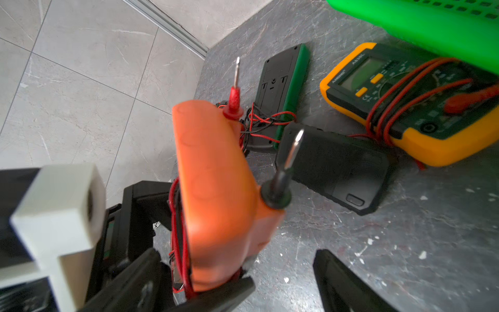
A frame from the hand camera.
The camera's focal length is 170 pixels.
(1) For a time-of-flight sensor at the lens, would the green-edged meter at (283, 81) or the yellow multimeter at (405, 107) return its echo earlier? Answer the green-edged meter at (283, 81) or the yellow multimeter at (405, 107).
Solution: the yellow multimeter
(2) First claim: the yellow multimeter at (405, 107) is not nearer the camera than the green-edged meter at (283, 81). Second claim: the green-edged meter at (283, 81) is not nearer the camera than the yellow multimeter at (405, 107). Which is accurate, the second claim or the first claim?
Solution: the second claim
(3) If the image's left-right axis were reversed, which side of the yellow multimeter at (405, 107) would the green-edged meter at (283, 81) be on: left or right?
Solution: right
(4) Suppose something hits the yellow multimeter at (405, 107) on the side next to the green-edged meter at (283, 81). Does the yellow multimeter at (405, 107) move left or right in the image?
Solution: right
